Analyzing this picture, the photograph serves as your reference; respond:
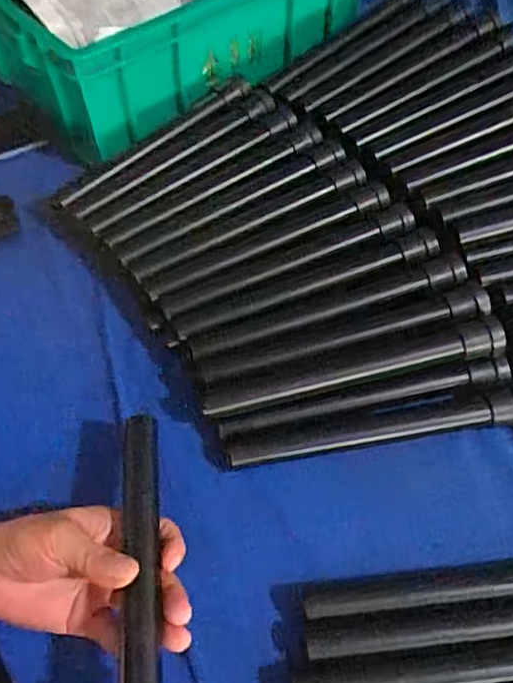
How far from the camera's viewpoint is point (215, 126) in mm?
632

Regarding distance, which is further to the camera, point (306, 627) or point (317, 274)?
point (317, 274)

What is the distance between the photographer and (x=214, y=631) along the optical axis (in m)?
0.399

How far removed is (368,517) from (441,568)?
0.062 m

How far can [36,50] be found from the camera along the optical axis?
1.844ft

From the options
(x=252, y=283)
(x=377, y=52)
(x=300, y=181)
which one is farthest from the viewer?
(x=377, y=52)

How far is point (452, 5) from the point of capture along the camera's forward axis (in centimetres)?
71.2

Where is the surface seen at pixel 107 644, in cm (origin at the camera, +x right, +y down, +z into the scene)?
(-9.9, 20.1, 39.8)

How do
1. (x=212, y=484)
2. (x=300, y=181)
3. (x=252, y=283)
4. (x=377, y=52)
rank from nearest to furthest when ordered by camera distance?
(x=212, y=484) → (x=252, y=283) → (x=300, y=181) → (x=377, y=52)

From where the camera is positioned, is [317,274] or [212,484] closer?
[212,484]

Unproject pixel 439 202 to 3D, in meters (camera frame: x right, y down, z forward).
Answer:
(0.172, -0.130, 0.569)

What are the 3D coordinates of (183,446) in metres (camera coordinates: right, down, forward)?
(-0.057, 0.083, 0.472)

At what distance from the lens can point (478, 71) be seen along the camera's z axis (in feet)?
2.137

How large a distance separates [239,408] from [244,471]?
4.9cm

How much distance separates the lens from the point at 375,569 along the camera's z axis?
0.436m

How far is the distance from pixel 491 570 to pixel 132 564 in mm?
251

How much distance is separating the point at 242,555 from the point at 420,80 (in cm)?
51.8

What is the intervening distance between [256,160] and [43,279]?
0.237 metres

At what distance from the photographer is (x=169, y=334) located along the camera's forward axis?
0.530 meters

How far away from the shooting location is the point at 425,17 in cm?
69.3

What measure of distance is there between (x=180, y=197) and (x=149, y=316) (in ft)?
0.426

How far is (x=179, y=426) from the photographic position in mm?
478
